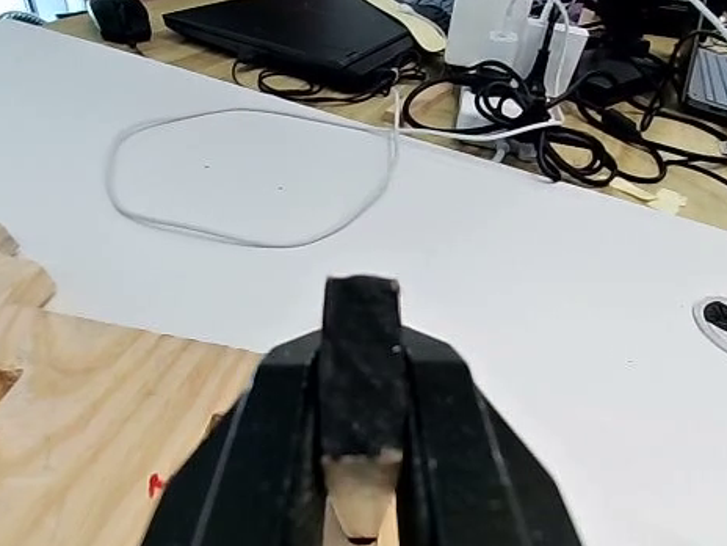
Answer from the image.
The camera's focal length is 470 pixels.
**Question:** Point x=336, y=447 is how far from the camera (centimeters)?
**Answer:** Approximately 6.4 cm.

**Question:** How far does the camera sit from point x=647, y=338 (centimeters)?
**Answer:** Approximately 27.0 cm.

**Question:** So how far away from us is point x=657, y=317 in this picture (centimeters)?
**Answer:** Approximately 28.4 cm.

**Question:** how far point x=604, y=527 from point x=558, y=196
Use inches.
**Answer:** Approximately 10.3 in.

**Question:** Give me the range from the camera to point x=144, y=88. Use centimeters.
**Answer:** Approximately 44.3 cm.

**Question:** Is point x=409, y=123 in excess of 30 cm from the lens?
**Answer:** Yep.

